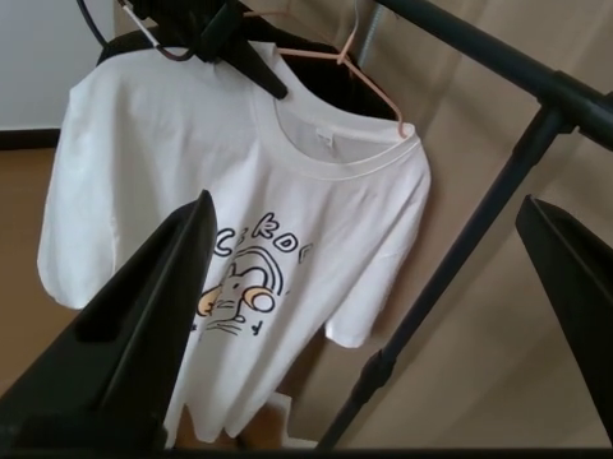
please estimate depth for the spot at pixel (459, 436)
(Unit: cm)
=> 75
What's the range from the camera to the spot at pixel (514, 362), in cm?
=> 61
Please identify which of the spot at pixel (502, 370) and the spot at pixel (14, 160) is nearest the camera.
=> spot at pixel (502, 370)
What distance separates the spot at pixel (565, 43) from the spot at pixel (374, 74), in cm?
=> 29
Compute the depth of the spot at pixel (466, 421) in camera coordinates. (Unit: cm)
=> 73
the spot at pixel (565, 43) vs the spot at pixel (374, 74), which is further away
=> spot at pixel (374, 74)
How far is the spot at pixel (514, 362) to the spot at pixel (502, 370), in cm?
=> 3
